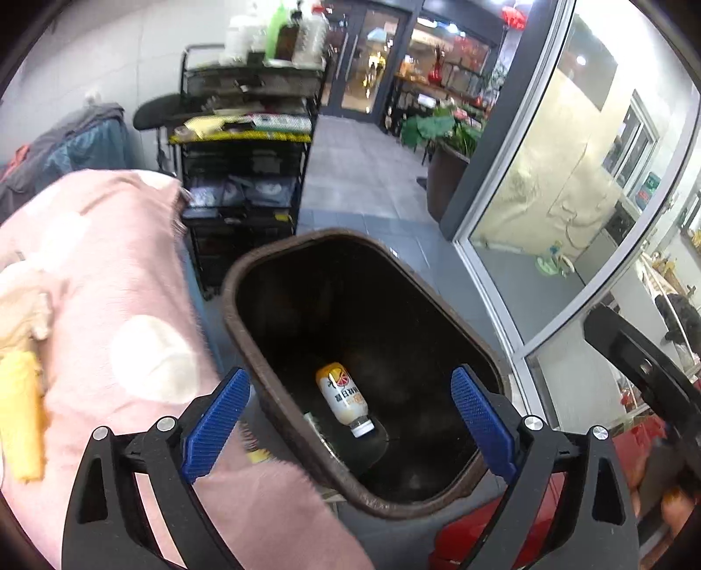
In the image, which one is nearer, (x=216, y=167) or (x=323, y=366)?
(x=323, y=366)

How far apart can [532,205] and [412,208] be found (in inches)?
37.08

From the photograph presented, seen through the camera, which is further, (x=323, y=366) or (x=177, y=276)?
(x=323, y=366)

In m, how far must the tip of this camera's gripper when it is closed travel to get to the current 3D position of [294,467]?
0.083

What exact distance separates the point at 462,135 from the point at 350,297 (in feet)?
6.411

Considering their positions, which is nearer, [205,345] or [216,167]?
[205,345]

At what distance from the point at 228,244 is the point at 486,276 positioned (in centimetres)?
126.0

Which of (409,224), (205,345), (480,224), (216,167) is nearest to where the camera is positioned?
(205,345)

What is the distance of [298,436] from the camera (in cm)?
17.2

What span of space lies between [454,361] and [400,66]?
4.238 meters

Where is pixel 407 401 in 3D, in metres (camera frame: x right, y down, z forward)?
(0.087, 0.166, 0.391)

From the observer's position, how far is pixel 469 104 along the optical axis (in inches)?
119.29

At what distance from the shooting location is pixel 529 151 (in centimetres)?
103.8

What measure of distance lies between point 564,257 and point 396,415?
225.2 centimetres

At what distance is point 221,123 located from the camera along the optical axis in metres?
0.413

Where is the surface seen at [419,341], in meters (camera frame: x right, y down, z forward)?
(0.087, 0.060, 0.333)

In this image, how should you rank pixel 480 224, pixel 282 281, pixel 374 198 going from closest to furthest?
pixel 282 281
pixel 480 224
pixel 374 198

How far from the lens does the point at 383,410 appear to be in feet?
1.472

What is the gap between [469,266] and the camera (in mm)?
1458

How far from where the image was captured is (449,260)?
57.78 inches

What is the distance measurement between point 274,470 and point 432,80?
14.563 ft

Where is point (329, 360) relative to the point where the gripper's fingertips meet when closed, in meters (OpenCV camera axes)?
(-0.042, 0.092, 0.376)

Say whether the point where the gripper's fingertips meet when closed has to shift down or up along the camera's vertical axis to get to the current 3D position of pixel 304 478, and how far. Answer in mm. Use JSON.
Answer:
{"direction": "down", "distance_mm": 83}

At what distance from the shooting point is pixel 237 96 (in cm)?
46.8

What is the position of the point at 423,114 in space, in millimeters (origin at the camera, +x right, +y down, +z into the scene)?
(957, -2389, 2898)

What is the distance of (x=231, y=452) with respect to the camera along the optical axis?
0.128 m

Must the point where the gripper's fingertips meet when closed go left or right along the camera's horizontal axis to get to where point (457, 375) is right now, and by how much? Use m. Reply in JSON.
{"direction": "right", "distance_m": 0.044}
